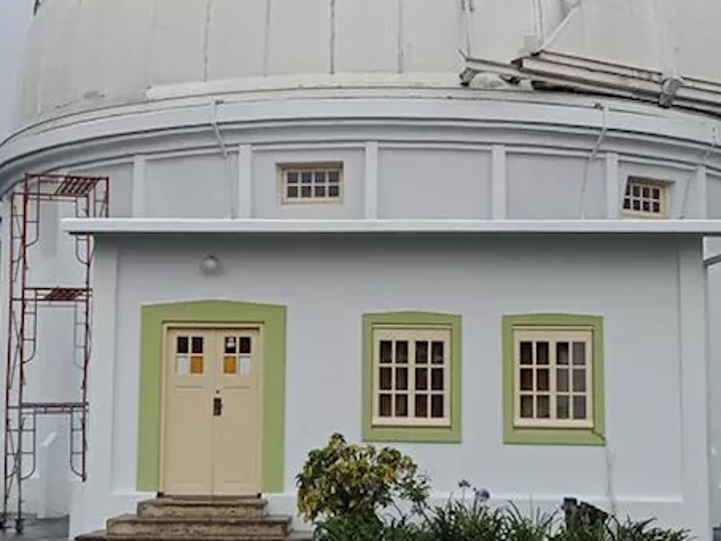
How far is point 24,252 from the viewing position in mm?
21778

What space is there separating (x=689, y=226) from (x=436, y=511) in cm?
433

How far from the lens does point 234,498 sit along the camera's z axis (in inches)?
705

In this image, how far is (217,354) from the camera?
1826cm

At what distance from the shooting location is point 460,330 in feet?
59.1

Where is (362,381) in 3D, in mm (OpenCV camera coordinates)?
(17, 1223, 18074)

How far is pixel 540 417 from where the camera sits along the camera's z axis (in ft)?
58.5

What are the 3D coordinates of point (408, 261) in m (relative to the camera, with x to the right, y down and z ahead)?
(0.54, -0.10, 18.16)

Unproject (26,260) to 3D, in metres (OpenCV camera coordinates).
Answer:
(-4.83, -0.15, 23.30)

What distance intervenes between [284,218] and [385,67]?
2.49 meters

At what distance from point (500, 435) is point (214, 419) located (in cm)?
319

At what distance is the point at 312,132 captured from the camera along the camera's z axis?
20.5 meters

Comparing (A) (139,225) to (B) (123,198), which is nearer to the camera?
(A) (139,225)

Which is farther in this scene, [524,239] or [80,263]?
[80,263]

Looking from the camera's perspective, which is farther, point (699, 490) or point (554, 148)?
point (554, 148)

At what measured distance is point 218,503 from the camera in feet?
58.6

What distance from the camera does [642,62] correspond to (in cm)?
2180

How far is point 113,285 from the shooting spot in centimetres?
1828

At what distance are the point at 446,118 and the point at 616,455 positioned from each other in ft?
16.8

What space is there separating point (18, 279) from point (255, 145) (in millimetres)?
5327

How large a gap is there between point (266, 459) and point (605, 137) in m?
6.43
